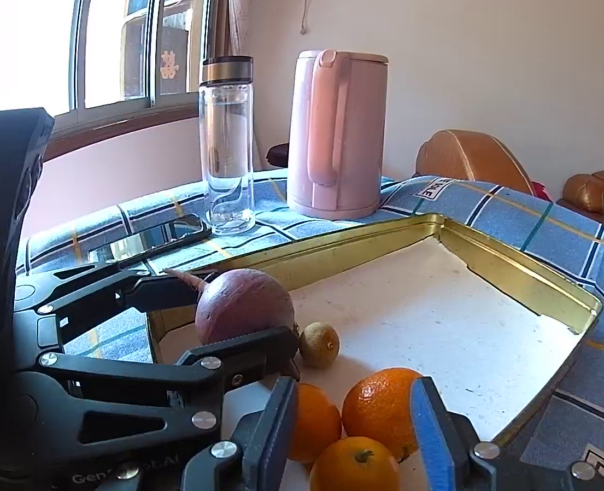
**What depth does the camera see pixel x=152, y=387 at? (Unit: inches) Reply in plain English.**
Pixel x=152, y=387 lies at roughly 3.7 inches from the camera.

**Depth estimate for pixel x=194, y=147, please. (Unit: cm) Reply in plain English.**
Relative to the camera, pixel x=194, y=147 sits at a depth of 176.5 centimetres.

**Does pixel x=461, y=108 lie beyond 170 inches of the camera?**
no

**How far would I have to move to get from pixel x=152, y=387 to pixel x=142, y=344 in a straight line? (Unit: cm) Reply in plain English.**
The straight-line distance between pixel x=152, y=387 and pixel x=142, y=344 is 15.3 centimetres.

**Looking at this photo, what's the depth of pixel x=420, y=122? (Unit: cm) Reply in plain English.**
The camera is separated from pixel x=420, y=122 by 223.6 centimetres.

